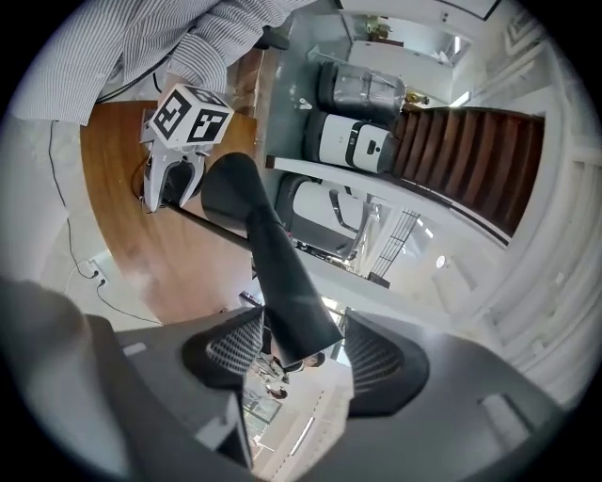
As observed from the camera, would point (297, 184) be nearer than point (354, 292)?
No

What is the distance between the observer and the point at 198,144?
0.15 m

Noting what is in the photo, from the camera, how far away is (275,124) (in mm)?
1094

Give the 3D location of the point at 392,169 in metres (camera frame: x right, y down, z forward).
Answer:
(1.656, -1.267, 2.201)

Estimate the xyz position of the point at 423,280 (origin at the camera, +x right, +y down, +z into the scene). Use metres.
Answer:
(5.989, 2.031, 5.616)

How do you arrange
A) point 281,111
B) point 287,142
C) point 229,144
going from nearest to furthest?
point 229,144 < point 281,111 < point 287,142

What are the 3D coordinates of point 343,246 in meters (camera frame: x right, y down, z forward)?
(0.460, 0.080, 1.543)

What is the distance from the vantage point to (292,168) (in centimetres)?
117.5

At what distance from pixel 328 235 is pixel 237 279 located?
1.05 meters

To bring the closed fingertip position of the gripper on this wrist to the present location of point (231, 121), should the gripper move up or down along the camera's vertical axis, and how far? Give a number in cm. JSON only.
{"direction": "up", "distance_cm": 48.1}

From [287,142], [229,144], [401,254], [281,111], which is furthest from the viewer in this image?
[401,254]

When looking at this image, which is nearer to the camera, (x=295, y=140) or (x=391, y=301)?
(x=391, y=301)

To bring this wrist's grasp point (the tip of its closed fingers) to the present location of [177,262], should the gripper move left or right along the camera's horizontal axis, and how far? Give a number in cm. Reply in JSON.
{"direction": "left", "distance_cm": 47.8}

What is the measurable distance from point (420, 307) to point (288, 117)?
229.6cm

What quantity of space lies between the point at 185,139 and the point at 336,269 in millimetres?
1377

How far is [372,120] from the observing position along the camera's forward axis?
171.1 centimetres

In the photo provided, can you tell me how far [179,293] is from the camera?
1.584 ft

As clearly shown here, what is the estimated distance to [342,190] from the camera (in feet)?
7.00

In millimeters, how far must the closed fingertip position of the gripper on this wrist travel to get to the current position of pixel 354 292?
1202

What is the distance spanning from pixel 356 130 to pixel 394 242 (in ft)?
21.80

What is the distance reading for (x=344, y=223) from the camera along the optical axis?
1452mm

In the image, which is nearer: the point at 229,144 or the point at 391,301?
the point at 229,144

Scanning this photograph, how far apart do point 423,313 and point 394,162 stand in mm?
2433

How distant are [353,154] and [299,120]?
0.74m

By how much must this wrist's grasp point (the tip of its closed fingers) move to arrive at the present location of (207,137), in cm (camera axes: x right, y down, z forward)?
(-12.2, -19.1, 4.1)

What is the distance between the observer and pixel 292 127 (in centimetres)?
129.8

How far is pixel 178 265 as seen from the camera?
45.0 cm
